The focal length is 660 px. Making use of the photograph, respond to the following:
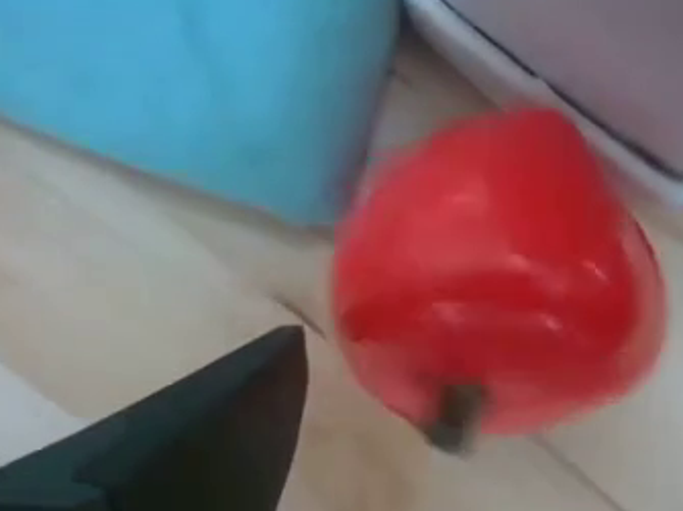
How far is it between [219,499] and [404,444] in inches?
2.82

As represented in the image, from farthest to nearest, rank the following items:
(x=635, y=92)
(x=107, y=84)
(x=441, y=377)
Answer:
(x=107, y=84)
(x=635, y=92)
(x=441, y=377)

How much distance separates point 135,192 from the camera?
0.154 meters

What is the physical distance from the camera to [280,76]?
0.129m

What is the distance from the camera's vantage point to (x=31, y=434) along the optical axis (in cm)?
15.1

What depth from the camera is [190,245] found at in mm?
153

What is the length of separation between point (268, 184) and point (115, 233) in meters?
0.041

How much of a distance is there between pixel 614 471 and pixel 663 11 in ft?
0.338

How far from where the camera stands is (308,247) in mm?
151

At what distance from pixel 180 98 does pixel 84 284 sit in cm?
4.6

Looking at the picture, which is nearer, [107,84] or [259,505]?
[259,505]

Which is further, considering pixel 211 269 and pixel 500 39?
pixel 211 269

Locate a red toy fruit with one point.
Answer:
(496, 279)

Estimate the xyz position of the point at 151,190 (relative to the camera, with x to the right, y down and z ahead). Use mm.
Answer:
(-40, -14, 154)

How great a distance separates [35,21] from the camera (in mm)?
145

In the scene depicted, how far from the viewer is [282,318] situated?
150 millimetres

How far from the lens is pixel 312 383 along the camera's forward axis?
149 mm

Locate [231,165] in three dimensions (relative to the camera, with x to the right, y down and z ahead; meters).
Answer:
(-0.020, -0.017, 0.133)
